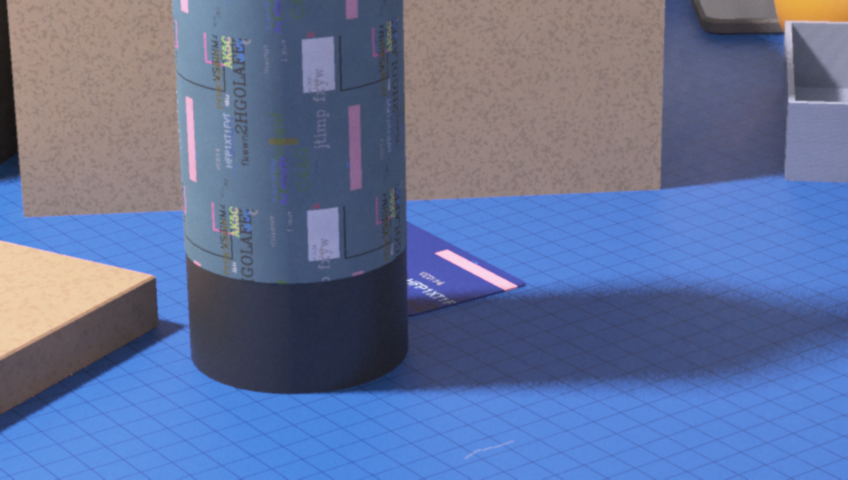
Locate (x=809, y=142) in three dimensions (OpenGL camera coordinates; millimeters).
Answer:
(159, 40, -973)

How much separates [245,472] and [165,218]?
0.767 ft

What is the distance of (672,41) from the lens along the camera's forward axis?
3.860ft

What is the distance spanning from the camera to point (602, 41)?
94.7 cm

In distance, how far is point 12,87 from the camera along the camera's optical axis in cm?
101.4

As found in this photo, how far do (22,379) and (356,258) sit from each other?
0.118 m

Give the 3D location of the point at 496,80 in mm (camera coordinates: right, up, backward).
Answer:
(29, 64, -949)

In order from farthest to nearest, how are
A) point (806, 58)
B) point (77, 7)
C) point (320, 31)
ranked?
point (806, 58), point (77, 7), point (320, 31)

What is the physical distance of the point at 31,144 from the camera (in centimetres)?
94.0

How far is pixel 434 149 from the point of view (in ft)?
3.138

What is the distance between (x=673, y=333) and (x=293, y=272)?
5.73 inches

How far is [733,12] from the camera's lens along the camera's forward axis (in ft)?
3.920

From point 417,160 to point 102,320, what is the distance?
7.50 inches

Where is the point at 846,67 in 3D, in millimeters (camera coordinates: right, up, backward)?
(195, 79, -1086)

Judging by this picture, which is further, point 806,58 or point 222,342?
point 806,58

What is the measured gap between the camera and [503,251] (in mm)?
908

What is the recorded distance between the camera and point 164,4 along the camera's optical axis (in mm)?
925

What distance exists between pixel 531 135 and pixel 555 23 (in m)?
0.048

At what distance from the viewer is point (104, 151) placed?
3.096 feet

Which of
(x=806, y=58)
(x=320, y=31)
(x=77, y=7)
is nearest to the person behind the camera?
(x=320, y=31)

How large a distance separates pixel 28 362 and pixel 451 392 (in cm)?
14.1

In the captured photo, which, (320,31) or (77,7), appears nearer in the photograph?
(320,31)

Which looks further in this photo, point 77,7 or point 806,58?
point 806,58
